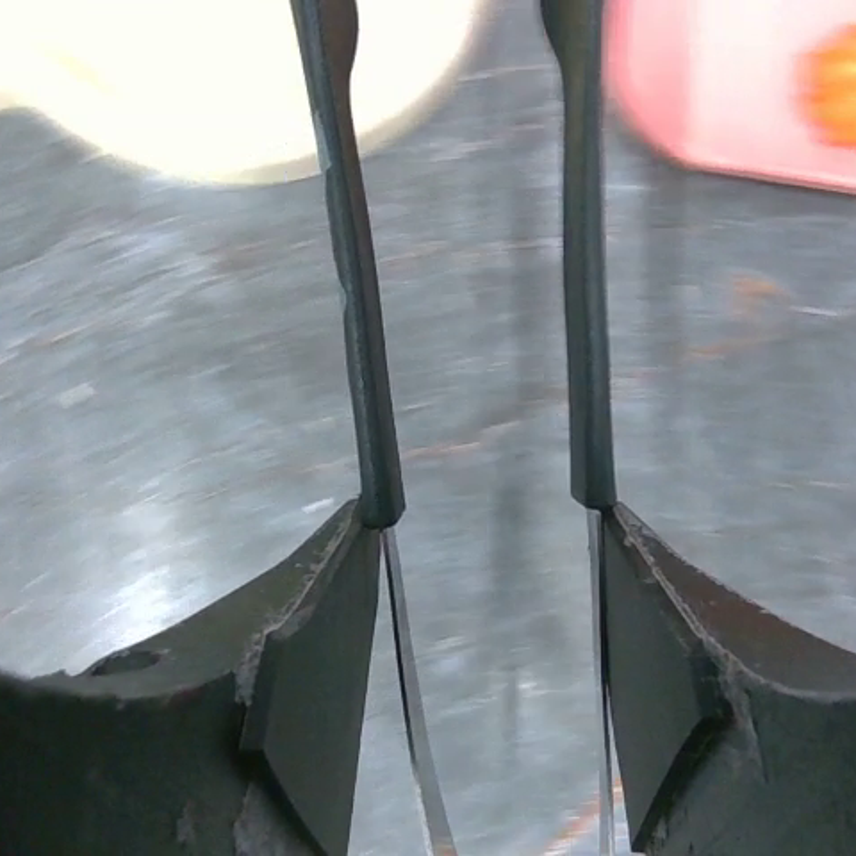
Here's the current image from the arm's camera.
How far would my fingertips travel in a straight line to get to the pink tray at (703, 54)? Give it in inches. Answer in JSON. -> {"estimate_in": 7.4}
